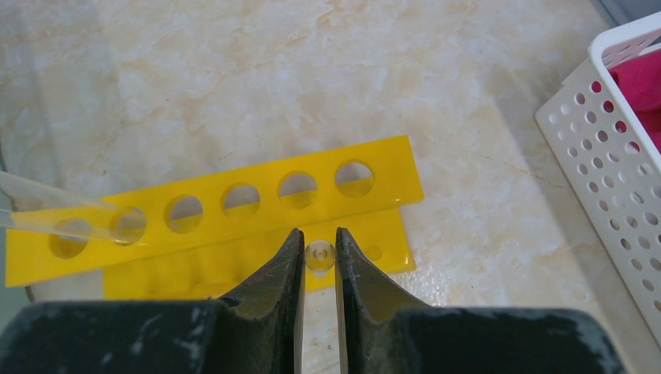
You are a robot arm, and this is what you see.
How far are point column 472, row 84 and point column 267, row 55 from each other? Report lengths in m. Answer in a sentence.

My estimate is 0.186m.

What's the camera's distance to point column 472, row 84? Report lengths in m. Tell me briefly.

Maybe 0.300m.

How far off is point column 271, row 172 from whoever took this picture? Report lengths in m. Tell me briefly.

Roughly 0.189m.

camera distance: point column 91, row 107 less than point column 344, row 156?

nope

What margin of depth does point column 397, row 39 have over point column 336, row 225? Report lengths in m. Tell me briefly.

Roughly 0.056m farther from the camera.

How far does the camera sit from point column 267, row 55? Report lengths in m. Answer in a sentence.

I'd say 0.313m.

